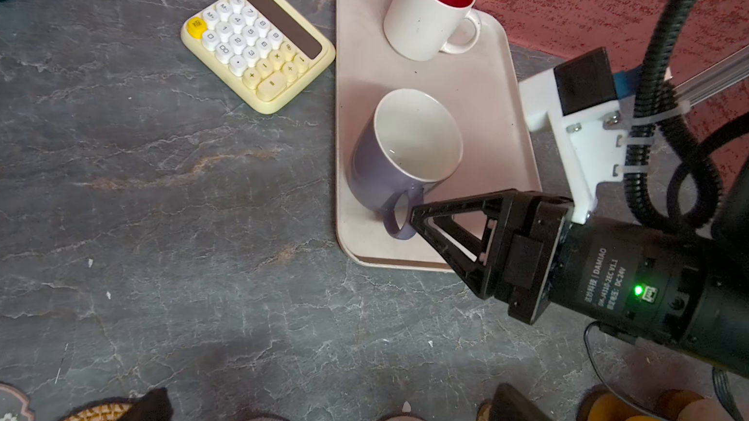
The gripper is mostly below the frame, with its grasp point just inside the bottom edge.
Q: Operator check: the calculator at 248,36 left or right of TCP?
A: left
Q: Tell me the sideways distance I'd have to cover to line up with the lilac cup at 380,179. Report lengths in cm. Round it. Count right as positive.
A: +5
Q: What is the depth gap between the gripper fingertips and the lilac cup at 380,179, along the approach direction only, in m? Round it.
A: 0.21
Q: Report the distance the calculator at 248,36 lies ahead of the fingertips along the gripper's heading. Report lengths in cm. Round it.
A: 33
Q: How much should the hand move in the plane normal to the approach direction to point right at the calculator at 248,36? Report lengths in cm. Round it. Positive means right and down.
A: [-8, -9]
